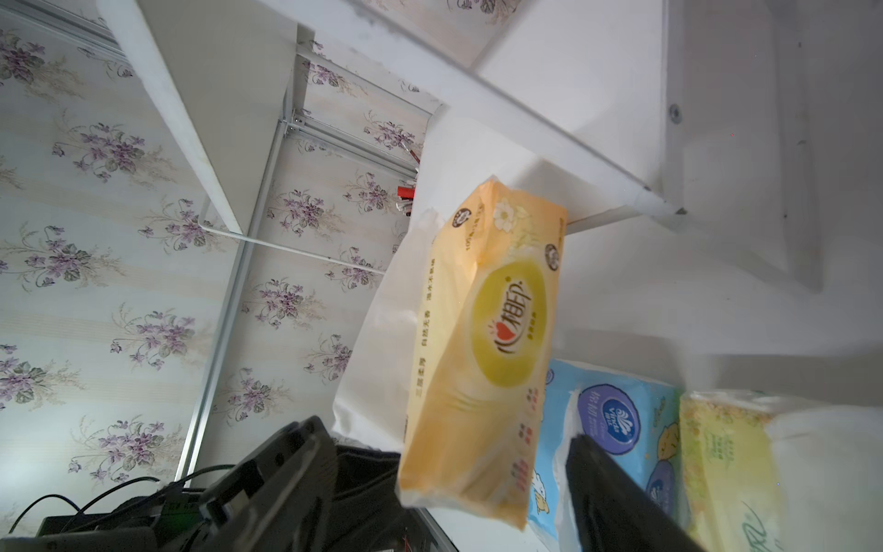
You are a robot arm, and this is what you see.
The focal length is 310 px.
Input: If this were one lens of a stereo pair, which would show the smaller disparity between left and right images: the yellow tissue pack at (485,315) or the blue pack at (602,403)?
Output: the blue pack
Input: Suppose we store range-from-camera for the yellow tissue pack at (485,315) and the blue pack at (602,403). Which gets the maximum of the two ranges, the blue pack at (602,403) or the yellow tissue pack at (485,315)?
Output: the blue pack
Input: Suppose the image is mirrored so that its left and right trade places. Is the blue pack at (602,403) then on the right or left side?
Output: left
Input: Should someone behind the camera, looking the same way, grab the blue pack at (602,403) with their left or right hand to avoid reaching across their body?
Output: right
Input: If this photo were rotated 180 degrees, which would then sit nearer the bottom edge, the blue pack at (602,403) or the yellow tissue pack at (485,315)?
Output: the yellow tissue pack
